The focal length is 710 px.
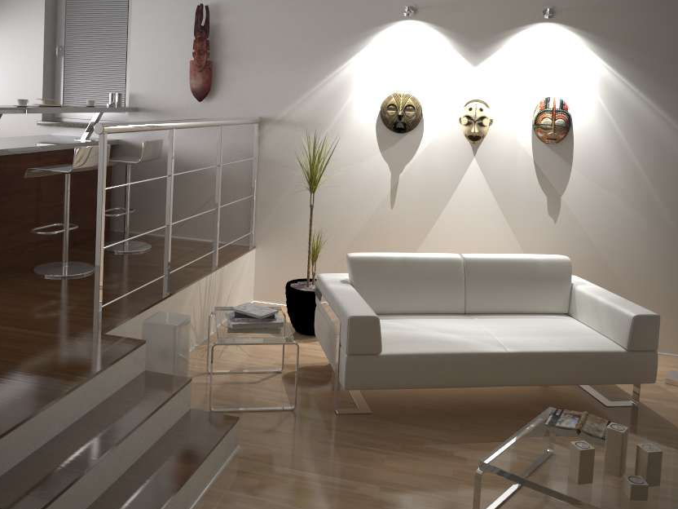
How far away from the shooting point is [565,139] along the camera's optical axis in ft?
16.8

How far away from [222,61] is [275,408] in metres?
2.90

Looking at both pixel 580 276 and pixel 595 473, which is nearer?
pixel 595 473

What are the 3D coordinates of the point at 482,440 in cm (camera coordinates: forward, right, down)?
(381, 72, 91)

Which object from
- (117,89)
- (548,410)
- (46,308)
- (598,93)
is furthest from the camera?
(117,89)

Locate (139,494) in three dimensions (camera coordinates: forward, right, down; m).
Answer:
(2.84, -0.75, 0.89)

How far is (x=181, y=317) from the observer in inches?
152

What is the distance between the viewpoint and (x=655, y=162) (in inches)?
197

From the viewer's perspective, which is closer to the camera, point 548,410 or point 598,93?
point 548,410

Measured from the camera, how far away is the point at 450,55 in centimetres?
517

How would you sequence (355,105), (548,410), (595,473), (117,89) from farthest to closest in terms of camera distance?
(117,89)
(355,105)
(548,410)
(595,473)

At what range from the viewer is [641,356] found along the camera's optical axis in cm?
413

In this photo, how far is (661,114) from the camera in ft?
16.2

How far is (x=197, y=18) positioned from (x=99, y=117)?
43.7 inches

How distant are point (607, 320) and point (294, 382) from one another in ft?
6.05

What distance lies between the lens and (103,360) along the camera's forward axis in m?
3.28

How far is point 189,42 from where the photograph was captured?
18.4ft

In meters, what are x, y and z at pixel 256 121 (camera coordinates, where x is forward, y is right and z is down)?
(5.49, -0.65, -1.03)

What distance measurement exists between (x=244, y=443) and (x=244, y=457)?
13 centimetres

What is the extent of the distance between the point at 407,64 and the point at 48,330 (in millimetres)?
3130

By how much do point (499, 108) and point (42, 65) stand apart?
152 inches

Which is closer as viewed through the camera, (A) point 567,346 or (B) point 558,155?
(A) point 567,346

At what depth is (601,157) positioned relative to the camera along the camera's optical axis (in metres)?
5.09
